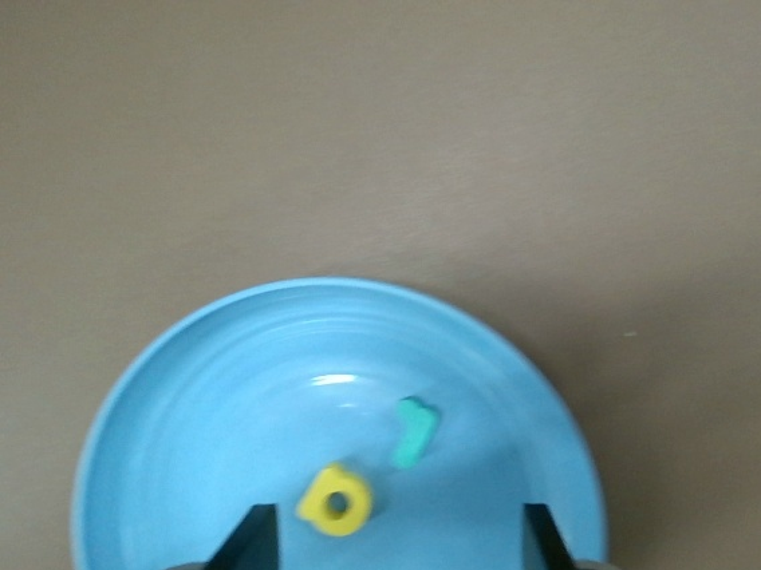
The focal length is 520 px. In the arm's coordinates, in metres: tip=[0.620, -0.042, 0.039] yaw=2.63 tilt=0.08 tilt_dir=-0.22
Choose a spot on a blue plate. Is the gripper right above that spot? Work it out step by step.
Blue plate: pixel (202, 400)
Going straight down, the gripper lands at: (414, 472)
Offset right in the picture: about -0.083 m
Offset up in the picture: about 0.030 m
Picture right, in the arm's axes = (cos(yaw), sin(yaw)) = (cos(2.63), sin(2.63)) = (-0.872, 0.490)
Picture up, in the arm's axes = (-sin(yaw), cos(yaw)) = (-0.490, -0.872)
Move = offset right * picture right + offset up * picture up = -0.083 * (-0.872, 0.490) + 0.030 * (-0.490, -0.872) = (0.058, -0.067) m
New position = tip + move = (0.620, -0.042) + (0.058, -0.067) = (0.678, -0.109) m
Distance to move = sqrt(0.058^2 + (-0.067)^2) = 0.089 m
Lined up (within 0.02 m)? 0.089 >= 0.02, so no
